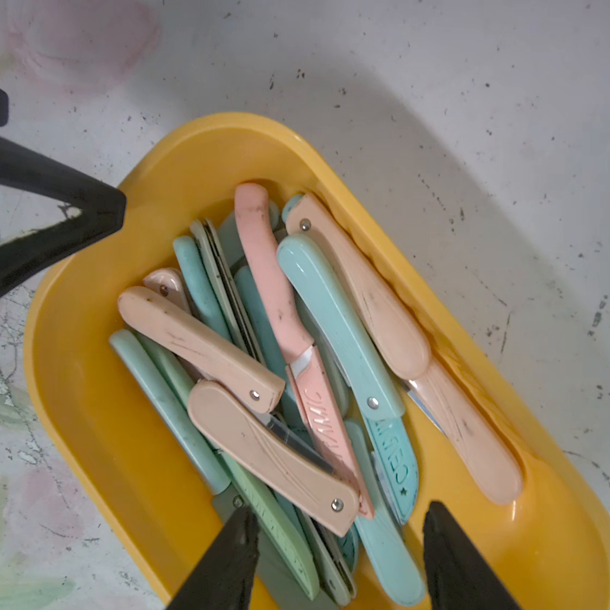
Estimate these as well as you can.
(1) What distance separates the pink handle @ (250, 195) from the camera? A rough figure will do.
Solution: Approx. 7 inches.
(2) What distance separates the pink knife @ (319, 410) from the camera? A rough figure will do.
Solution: Approx. 7 inches.
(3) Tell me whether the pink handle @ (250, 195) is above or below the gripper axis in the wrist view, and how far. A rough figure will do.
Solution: 2 inches up.
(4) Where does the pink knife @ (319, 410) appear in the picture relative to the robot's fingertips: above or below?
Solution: Above.
